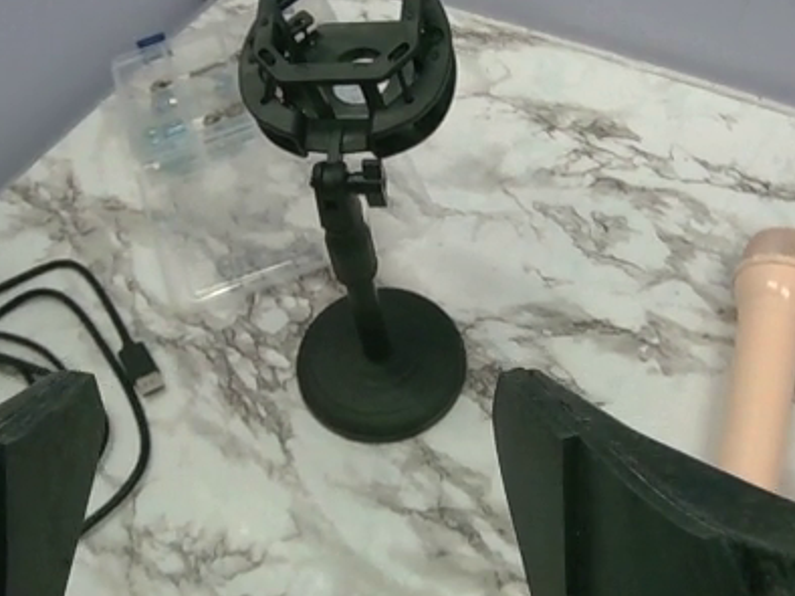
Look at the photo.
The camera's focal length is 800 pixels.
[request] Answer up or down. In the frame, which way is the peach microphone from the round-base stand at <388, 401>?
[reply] Up.
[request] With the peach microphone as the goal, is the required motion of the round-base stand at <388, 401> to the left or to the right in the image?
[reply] Right.
